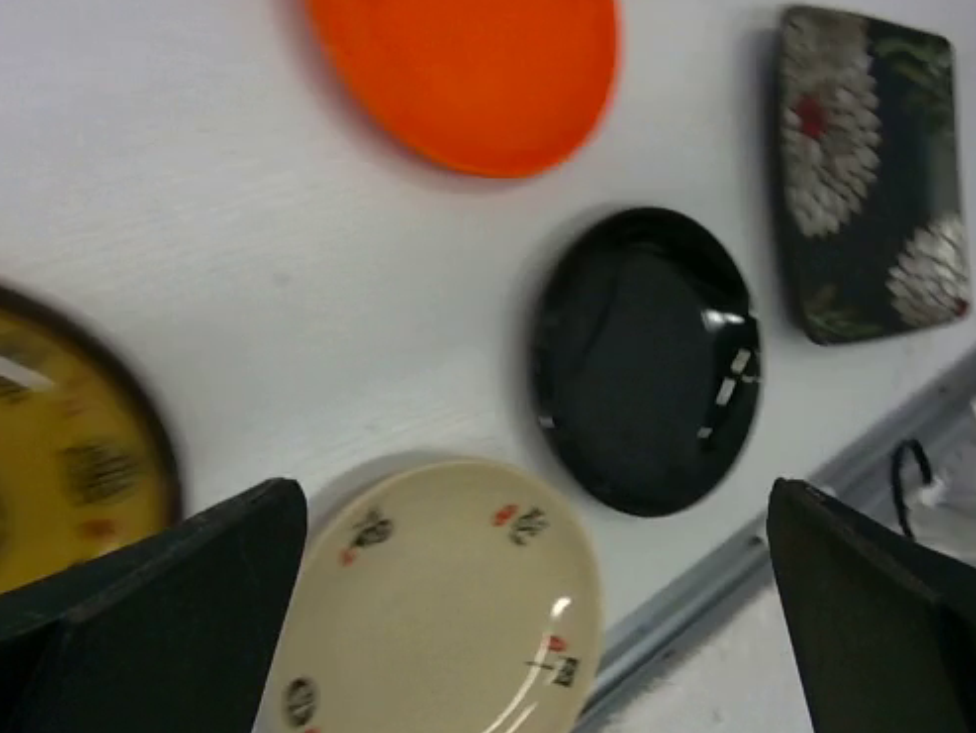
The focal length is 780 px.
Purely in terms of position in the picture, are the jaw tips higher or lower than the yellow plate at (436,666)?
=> The jaw tips are higher in the picture.
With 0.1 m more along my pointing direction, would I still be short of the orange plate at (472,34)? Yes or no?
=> Yes.
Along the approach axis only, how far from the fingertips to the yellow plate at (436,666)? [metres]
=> In the pointing direction, the distance still to close between the jaws and the yellow plate at (436,666) is 0.04 m.
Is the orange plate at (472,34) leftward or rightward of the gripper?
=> To grasp the orange plate at (472,34), the jaws have to slide left.
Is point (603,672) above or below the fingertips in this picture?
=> In the picture, point (603,672) is below the fingertips.
